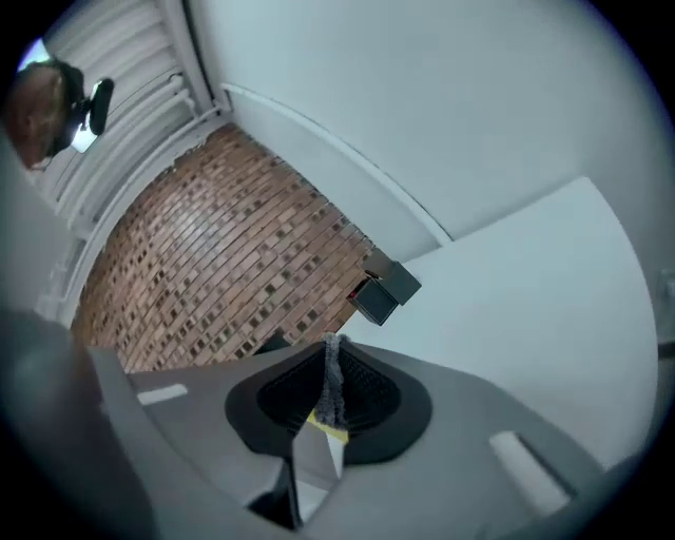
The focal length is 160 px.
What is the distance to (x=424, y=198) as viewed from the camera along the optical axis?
438 millimetres

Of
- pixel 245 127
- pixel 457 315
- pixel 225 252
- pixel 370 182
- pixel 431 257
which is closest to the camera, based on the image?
pixel 457 315

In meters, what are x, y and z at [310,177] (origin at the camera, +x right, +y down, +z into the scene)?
(-0.138, -0.481, 0.809)

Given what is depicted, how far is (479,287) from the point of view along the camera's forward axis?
0.22 metres

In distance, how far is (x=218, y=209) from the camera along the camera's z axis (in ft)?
2.48

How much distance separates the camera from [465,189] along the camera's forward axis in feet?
1.05

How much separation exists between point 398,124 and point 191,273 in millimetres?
1071

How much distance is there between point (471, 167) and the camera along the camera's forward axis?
0.27 metres

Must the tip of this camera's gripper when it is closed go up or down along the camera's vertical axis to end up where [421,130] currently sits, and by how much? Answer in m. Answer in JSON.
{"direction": "up", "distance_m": 0.385}

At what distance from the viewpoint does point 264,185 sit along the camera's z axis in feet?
2.70

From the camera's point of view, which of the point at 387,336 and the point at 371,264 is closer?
the point at 387,336

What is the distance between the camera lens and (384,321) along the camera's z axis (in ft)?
1.37

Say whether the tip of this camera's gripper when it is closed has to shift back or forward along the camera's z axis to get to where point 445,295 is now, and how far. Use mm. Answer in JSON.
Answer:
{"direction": "forward", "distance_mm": 183}

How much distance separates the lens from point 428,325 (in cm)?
26.8

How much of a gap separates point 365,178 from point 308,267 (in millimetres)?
476

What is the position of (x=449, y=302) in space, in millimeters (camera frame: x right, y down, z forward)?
(221, 73, 265)

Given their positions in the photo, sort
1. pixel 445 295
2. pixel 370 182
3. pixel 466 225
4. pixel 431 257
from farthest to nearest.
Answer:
pixel 370 182, pixel 431 257, pixel 466 225, pixel 445 295

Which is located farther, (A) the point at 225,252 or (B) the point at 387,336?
(A) the point at 225,252

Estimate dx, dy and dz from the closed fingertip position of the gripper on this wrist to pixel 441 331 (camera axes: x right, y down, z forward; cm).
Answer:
(18.7, 6.1, 12.3)

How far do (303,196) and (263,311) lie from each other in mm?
644

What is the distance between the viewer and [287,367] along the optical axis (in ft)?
0.21

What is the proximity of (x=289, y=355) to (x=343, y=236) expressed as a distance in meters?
0.79

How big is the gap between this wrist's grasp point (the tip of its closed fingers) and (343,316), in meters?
0.69

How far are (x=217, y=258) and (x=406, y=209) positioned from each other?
891mm

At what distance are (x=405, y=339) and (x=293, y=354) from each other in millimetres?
290

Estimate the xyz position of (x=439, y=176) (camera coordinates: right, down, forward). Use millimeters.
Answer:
(280, -238, 353)

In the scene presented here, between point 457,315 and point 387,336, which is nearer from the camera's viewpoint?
point 457,315
